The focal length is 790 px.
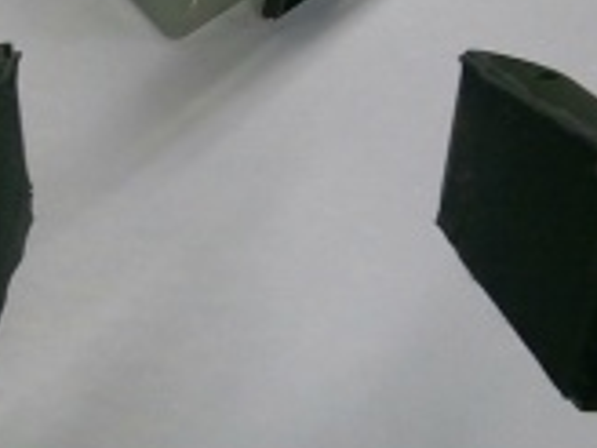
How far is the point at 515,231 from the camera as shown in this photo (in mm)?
103

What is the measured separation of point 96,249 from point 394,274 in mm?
69

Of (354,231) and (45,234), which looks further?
(354,231)

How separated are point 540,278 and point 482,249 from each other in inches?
0.55

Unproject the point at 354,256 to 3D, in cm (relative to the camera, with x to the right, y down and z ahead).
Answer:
(1.2, 0.7, 18.9)

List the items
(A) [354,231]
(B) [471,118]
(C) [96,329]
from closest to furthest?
(B) [471,118], (C) [96,329], (A) [354,231]

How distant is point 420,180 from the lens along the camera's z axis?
19.9 cm

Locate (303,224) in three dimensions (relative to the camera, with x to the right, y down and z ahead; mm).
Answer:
(1, 0, 188)

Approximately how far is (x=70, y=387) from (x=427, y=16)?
0.133 m

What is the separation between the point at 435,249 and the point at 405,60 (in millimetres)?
51

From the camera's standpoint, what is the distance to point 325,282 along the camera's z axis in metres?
0.185

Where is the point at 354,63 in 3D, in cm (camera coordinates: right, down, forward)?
(1.4, -4.1, 20.5)

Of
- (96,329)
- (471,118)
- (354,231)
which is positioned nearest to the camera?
(471,118)

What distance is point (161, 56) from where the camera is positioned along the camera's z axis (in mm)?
192

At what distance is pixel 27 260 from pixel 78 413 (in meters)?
0.035

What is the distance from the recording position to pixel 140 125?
185 mm

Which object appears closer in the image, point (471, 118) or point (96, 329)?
point (471, 118)

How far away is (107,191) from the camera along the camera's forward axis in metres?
0.178

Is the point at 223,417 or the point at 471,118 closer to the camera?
the point at 471,118

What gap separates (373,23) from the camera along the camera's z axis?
0.691 feet

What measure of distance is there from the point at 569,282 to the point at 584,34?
0.154 m

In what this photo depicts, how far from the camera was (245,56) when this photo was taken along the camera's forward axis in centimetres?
19.8

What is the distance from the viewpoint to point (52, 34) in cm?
18.6
